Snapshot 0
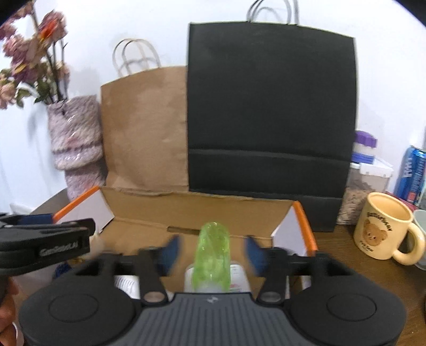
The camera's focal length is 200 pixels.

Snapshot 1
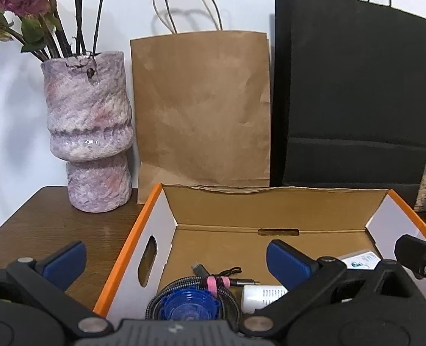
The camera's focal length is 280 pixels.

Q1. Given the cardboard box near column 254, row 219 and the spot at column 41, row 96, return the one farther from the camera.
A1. The spot at column 41, row 96 lies farther out.

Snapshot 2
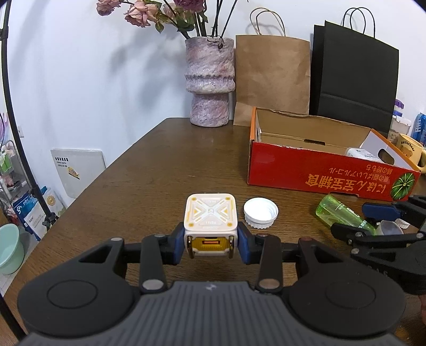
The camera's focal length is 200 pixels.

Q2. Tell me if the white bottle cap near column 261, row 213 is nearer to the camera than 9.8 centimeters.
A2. nope

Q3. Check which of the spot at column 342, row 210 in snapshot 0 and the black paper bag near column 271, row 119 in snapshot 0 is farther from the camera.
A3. The spot at column 342, row 210 in snapshot 0 is the farther one.

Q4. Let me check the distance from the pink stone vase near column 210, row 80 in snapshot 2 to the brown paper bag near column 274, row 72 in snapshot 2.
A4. Roughly 17.4 centimeters in a straight line.

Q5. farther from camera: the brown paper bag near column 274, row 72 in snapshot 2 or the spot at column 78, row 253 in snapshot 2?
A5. I'd go with the brown paper bag near column 274, row 72 in snapshot 2.

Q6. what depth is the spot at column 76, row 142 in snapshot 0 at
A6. It's roughly 32.3 centimeters from the lens.

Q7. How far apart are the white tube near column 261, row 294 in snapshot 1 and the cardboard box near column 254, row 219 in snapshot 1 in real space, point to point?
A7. 14.5 centimeters or so.

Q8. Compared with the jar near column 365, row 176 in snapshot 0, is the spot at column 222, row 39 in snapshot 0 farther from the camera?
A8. nope

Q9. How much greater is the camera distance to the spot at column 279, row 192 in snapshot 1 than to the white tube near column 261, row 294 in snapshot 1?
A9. Approximately 11.7 centimeters.

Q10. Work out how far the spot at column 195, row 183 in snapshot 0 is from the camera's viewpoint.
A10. It's about 31.2 centimeters away.

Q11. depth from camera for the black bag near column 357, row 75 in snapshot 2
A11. Approximately 36.0 centimeters.

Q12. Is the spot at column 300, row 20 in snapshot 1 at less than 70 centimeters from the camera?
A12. yep

